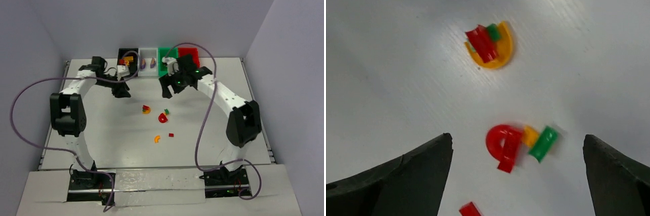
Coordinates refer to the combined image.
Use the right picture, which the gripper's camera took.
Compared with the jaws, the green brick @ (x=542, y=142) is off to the right.
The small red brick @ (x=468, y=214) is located 20.6 cm from the end effector's fingertips.
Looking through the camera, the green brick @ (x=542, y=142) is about 26.4 cm away.
